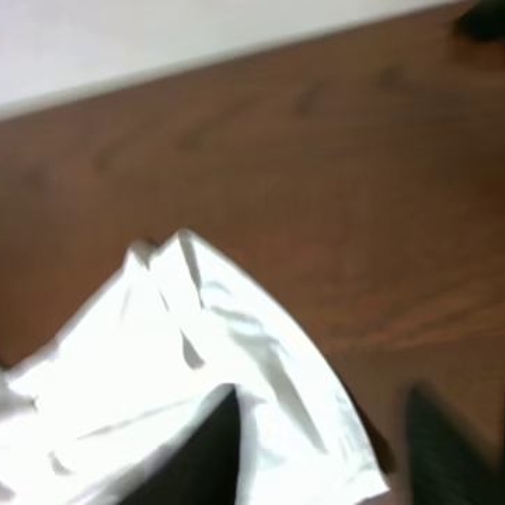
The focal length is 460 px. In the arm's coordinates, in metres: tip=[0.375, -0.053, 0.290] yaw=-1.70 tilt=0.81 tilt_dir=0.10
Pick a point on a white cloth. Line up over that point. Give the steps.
White cloth: pixel (45, 434)
Going straight down, the gripper lands at: (403, 418)
Error right in the picture ~ -0.334 m
Error up in the picture ~ -0.018 m
Picture right, in the arm's axes = (cos(yaw), sin(yaw)) = (cos(-1.70), sin(-1.70)) = (-0.129, -0.992)
Picture up, in the arm's axes = (-sin(yaw), cos(yaw)) = (0.992, -0.129)
Move = error right * picture right + error up * picture up = -0.334 * (-0.129, -0.992) + (-0.018) * (0.992, -0.129) = (0.025, 0.334) m
Goal = tip + move = (0.375, -0.053) + (0.025, 0.334) = (0.400, 0.281) m
Length of the move = sqrt(0.025**2 + 0.334**2) = 0.335 m
Already lined up (within 0.02 m)? 0.335 >= 0.02, so no
